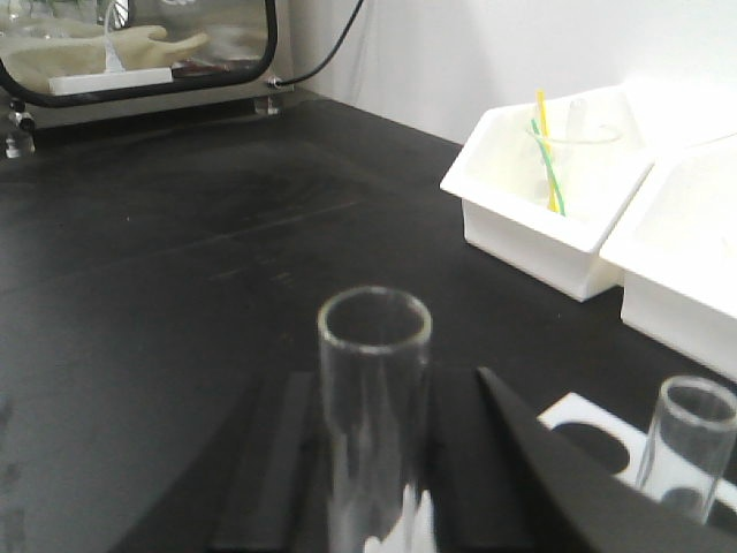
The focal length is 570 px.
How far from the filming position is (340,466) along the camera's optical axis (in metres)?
0.11

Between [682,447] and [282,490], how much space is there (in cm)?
16.6

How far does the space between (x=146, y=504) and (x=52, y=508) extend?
0.152 ft

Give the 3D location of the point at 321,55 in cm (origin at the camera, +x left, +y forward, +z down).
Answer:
(8.4, 104.9, -37.1)

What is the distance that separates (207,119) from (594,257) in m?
0.69

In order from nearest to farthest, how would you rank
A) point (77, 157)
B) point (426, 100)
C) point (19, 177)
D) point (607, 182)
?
point (607, 182) → point (19, 177) → point (77, 157) → point (426, 100)

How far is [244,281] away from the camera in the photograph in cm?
50.9

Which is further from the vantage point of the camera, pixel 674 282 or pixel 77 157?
pixel 77 157

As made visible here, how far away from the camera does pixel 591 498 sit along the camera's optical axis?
0.07m

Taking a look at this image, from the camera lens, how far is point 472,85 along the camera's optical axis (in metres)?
0.77

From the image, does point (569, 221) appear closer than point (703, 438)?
No

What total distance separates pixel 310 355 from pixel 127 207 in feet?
1.16

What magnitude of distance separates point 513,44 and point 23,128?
0.64m

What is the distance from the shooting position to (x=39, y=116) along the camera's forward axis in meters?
0.77

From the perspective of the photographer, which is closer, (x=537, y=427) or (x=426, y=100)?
(x=537, y=427)

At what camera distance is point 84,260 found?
0.54 meters

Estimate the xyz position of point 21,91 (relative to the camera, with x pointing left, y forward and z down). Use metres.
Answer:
(0.447, 0.741, -0.215)

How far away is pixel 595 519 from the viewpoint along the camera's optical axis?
6.3 centimetres

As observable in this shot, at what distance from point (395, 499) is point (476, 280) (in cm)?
40.3

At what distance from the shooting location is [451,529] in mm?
73

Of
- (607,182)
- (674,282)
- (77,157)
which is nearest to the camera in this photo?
(674,282)

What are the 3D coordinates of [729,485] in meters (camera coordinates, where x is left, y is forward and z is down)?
(-0.196, 0.310, 0.123)

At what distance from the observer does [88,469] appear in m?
0.31
